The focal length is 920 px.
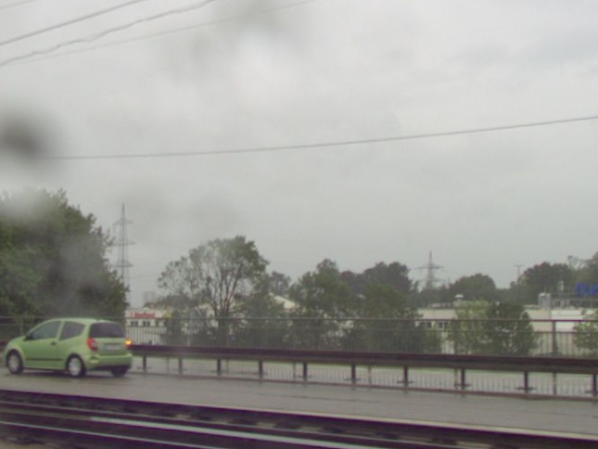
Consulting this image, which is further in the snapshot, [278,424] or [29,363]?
[29,363]

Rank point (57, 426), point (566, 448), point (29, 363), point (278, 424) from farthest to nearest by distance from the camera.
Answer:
point (29, 363)
point (278, 424)
point (57, 426)
point (566, 448)

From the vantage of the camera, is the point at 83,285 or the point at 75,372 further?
the point at 83,285

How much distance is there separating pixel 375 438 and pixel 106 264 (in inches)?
2425

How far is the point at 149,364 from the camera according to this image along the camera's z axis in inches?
848

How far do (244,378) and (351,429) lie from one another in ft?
37.6

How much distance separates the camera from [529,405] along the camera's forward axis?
51.8 feet

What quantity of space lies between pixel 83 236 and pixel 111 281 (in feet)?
13.2

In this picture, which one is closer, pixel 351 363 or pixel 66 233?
pixel 351 363

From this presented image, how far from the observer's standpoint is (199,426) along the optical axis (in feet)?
34.2

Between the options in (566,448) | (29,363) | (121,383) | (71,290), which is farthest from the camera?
(71,290)

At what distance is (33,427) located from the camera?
415 inches

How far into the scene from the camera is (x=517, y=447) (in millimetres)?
9901

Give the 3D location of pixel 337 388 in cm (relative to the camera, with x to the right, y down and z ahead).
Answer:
(79, 344, 2013)

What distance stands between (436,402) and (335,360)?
15.7 feet

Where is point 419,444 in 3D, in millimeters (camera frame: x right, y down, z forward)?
(1361, 2470, 10781)

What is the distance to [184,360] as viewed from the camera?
2387cm

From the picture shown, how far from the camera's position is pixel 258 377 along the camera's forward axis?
22815 millimetres

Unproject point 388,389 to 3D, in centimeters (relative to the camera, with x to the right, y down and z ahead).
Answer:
(185, 341, 1987)

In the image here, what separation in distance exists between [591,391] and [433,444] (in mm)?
9298

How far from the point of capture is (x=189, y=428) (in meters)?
10.4

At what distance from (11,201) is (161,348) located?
56673 millimetres

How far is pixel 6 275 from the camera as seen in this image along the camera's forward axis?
4733 cm
